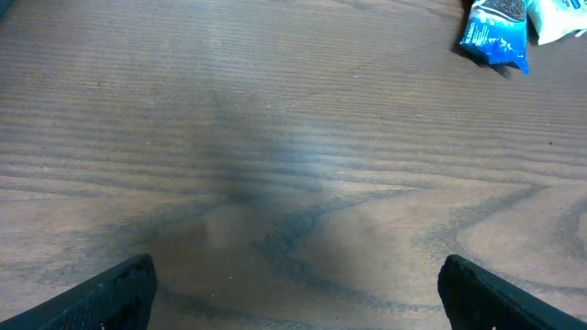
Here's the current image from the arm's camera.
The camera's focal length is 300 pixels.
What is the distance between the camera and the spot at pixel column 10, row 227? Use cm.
16
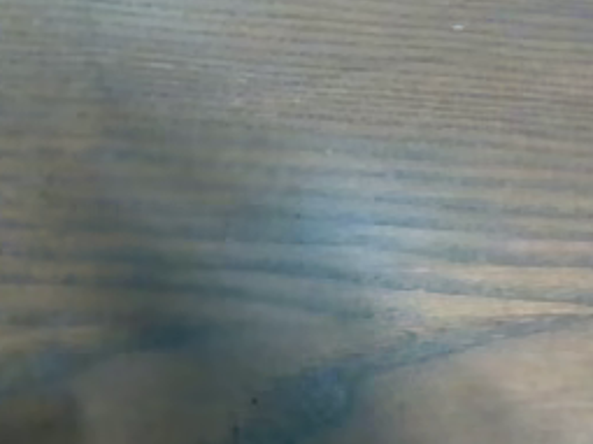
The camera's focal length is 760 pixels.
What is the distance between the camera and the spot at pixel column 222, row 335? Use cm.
19
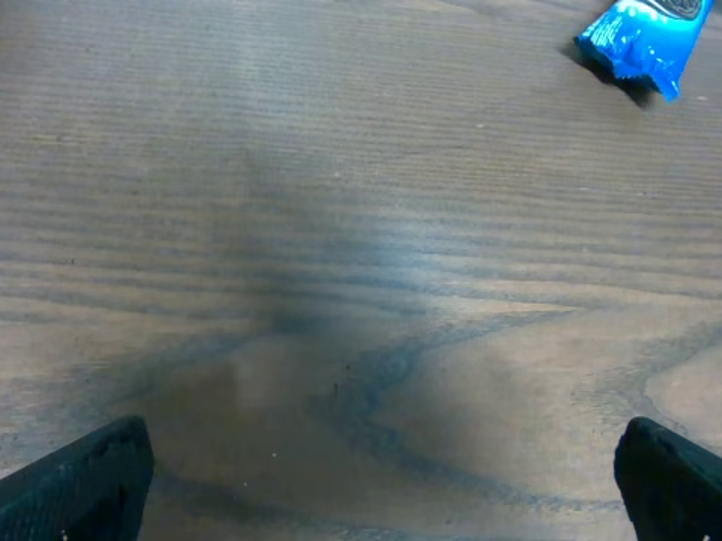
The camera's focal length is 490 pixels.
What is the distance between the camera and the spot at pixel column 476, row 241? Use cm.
21
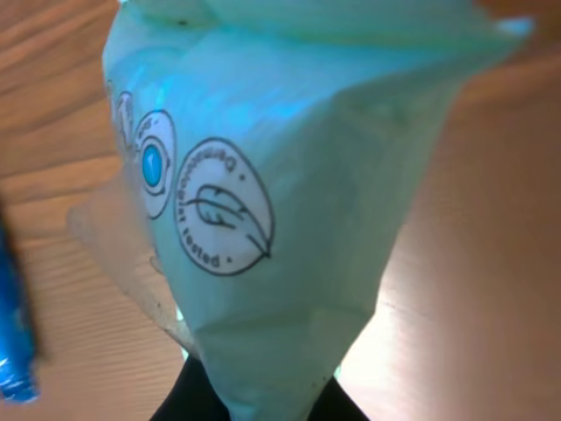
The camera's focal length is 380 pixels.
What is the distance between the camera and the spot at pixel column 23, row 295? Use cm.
19
